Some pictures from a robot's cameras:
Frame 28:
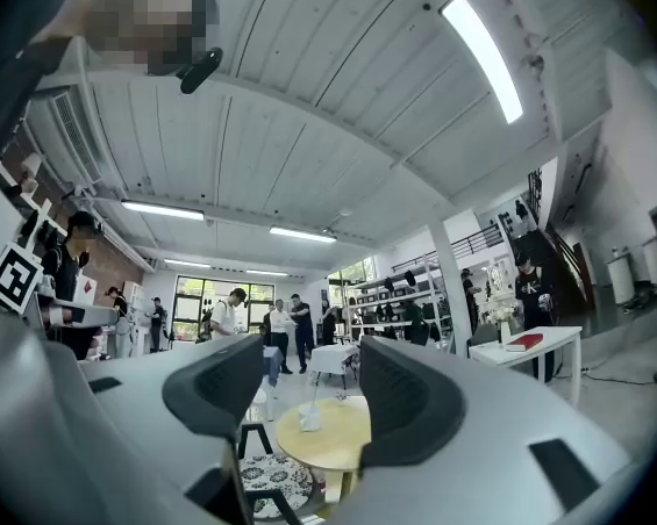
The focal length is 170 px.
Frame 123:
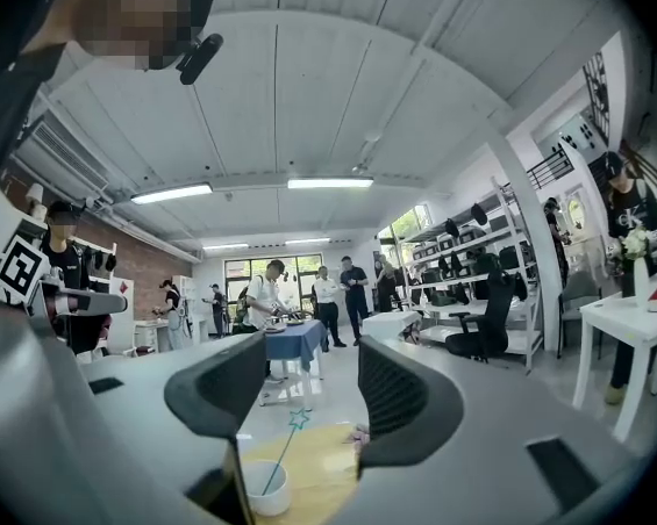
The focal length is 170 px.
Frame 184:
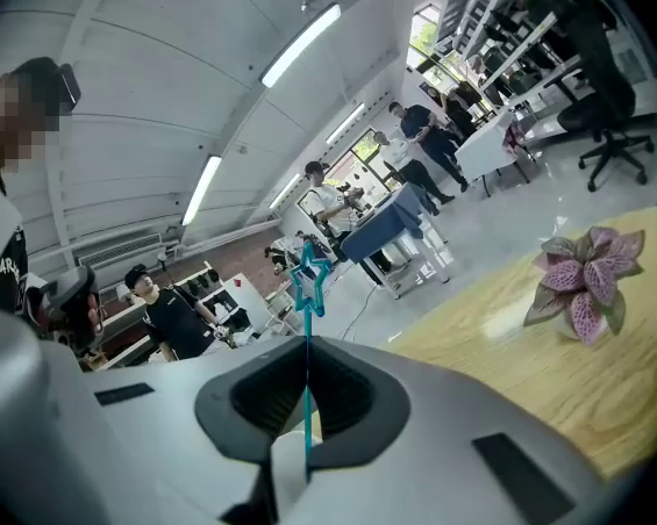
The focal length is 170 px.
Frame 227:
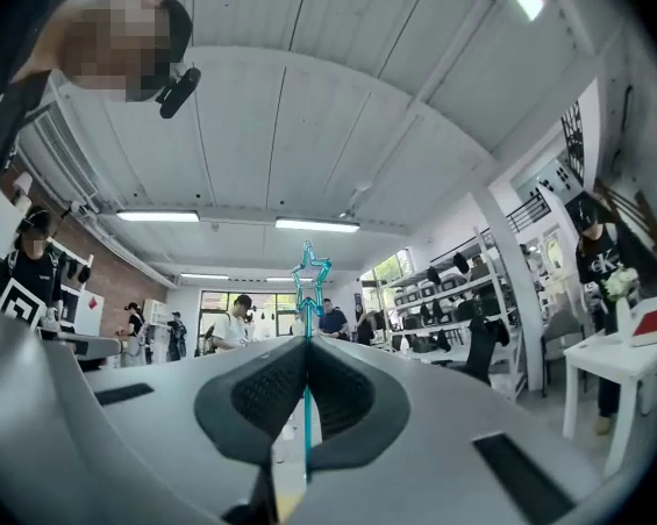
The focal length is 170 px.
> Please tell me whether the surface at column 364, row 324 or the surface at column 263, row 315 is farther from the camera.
The surface at column 263, row 315
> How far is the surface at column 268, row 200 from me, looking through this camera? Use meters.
2.20m
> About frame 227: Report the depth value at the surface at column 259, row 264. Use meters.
4.02m
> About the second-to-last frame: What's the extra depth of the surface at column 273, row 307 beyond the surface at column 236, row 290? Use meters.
0.52m
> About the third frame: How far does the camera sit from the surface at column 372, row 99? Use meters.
3.45m
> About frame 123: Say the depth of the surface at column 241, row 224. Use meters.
3.73m
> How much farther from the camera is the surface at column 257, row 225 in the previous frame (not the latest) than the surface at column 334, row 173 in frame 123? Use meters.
1.97m
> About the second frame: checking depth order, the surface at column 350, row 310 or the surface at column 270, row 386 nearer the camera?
The surface at column 270, row 386
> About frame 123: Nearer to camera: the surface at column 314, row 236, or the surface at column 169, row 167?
The surface at column 169, row 167
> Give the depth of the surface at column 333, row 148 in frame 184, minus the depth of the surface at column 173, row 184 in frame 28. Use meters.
2.65m
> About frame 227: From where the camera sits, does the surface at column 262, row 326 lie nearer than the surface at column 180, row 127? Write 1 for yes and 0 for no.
0
